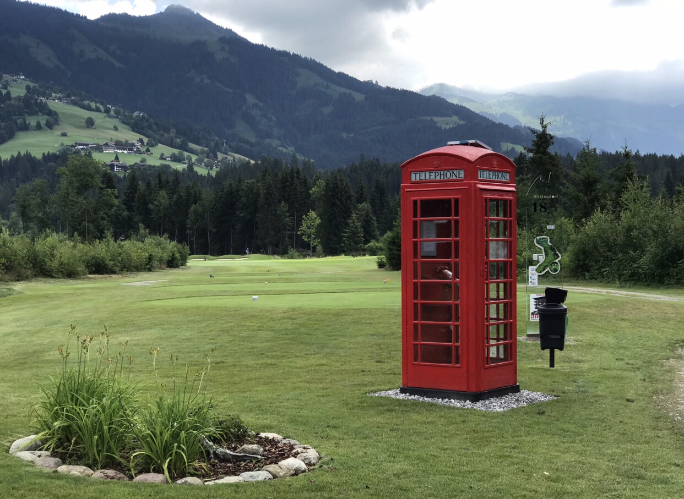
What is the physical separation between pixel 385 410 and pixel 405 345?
47.9 inches

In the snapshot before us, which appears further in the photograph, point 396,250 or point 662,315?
point 396,250

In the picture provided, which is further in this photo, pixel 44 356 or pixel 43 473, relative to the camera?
pixel 44 356

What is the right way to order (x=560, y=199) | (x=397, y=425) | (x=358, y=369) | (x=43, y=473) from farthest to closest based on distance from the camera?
(x=560, y=199), (x=358, y=369), (x=397, y=425), (x=43, y=473)

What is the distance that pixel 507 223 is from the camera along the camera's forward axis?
34.5 feet

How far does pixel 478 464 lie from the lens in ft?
23.5

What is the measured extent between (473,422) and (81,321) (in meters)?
14.8

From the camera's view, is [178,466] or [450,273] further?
[450,273]

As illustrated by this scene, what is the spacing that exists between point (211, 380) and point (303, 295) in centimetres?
1408

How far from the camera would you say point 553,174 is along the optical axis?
49.5m

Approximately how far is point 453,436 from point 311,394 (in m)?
3.19

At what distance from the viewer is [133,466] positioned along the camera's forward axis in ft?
21.5

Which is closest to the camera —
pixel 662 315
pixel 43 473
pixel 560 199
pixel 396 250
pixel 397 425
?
pixel 43 473

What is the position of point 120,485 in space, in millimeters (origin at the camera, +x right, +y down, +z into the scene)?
(-1940, 2073, 6008)

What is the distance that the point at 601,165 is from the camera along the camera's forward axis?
66188mm

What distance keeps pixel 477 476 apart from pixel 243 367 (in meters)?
8.06

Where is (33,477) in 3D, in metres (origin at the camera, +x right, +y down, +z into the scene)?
(-2.73, 2.03, 6.07)

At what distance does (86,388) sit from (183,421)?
1.37 metres

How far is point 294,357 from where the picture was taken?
1511cm

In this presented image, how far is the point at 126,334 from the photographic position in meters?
18.2

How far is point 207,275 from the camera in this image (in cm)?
5088

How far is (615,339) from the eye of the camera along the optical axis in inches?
683

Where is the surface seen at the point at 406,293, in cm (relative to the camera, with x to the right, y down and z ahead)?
(98, 67, 1044)
